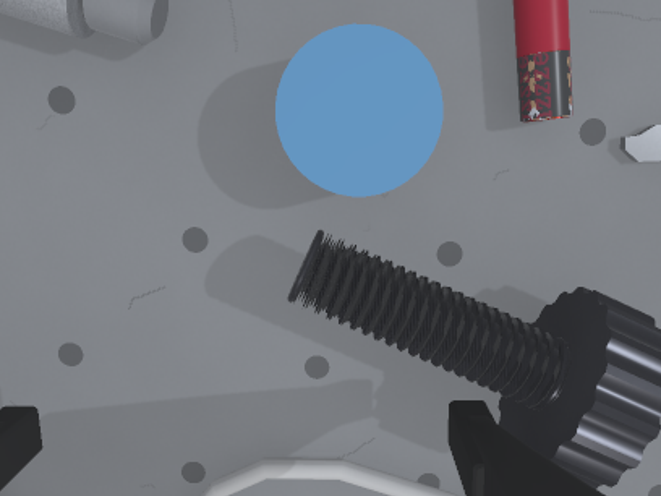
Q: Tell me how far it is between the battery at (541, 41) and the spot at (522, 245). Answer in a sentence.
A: They're about 4.4 cm apart.
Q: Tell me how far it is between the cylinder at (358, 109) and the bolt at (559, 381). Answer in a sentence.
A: They're about 6.3 cm apart.
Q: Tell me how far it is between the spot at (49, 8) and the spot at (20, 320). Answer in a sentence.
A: They're about 6.9 cm apart.
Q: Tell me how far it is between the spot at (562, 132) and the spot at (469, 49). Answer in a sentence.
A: They're about 2.7 cm apart.
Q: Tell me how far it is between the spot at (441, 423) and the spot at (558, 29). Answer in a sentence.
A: They're about 9.1 cm apart.
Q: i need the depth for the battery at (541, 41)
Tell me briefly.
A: Estimated at 11.3 cm.
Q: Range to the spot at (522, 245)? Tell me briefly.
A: Maybe 13.1 cm.
